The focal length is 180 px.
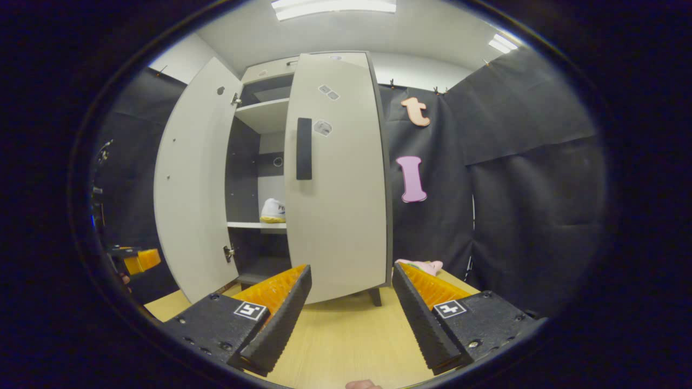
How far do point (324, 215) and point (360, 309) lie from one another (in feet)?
1.218

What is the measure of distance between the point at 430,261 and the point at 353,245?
2.641 ft

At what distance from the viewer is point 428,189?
977 mm

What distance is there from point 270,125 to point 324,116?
1.200 feet

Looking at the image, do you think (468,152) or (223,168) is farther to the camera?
(468,152)

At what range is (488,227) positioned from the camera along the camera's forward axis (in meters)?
0.821

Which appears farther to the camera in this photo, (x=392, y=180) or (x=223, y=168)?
(x=392, y=180)

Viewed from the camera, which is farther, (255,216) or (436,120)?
(436,120)

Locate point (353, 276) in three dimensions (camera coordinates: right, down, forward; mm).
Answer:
(18, 246, 436)

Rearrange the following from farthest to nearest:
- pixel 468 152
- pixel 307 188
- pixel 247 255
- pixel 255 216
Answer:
pixel 468 152, pixel 255 216, pixel 247 255, pixel 307 188

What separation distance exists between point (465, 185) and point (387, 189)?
0.860 meters

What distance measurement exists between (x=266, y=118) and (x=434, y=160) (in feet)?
3.222

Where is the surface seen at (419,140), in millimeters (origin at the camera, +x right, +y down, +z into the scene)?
(466, -423, 990)

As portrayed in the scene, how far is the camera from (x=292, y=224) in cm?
40.2

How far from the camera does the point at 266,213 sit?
0.437 meters

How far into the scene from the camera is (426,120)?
1008 millimetres

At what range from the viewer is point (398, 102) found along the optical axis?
3.403 ft

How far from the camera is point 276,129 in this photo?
69.3cm

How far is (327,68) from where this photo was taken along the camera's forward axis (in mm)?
418

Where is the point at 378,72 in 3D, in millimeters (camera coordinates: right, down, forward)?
(261, -1217, 1073)

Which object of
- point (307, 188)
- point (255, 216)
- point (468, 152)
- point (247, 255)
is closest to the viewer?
point (307, 188)

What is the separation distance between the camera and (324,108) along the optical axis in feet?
1.358

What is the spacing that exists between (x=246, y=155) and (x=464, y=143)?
1.298 meters
